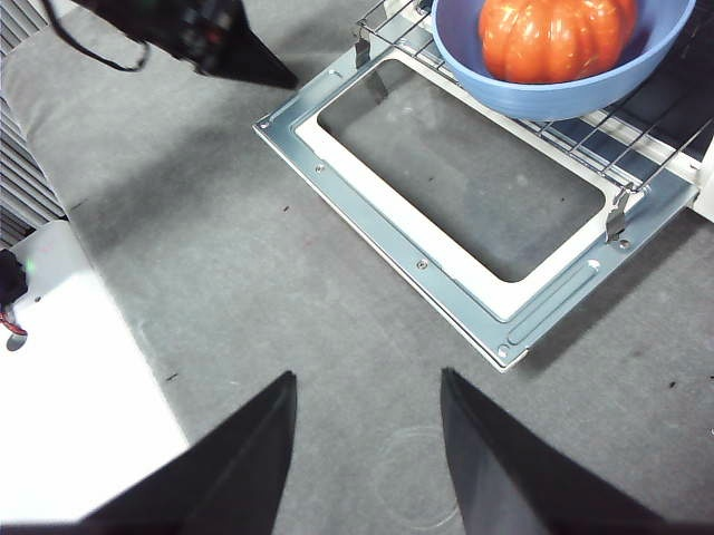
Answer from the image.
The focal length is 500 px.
**Question:** distance from fingertips to the pumpkin at column 555, row 37? Use metres. Just the number.
**Answer:** 0.229

